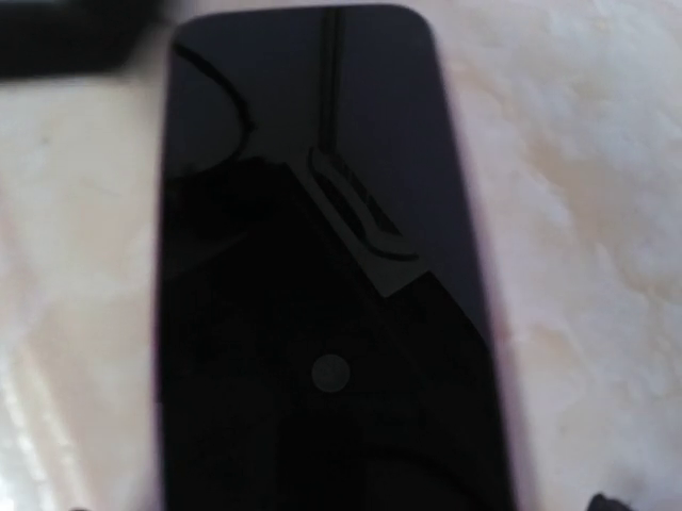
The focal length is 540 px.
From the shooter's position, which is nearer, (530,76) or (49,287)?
(49,287)

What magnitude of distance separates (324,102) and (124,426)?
9.2 centimetres

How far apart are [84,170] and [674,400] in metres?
0.156

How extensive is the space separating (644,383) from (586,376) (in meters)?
0.015

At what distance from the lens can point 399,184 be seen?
0.131 m

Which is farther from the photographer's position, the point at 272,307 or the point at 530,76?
the point at 530,76

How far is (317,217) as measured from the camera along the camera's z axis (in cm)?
12.7

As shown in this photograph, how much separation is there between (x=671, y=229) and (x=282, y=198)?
0.101m

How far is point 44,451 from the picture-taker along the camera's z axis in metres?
0.108

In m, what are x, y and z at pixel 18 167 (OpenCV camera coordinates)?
(-0.084, -0.023, 0.130)

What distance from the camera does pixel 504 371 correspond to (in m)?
0.116

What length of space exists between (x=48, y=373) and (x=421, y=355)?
0.276ft

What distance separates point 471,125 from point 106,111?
0.097m

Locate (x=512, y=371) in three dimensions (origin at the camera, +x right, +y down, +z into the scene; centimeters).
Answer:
(3.9, 2.6, 11.6)

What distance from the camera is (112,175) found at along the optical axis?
0.427 ft

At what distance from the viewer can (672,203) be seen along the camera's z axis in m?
0.131

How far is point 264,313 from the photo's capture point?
4.67 inches

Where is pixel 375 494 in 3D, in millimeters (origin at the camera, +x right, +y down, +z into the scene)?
(8, 49, 105)

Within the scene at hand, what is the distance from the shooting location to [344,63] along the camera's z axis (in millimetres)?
142

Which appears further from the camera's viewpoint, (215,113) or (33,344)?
(215,113)

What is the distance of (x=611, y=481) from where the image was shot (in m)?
0.108
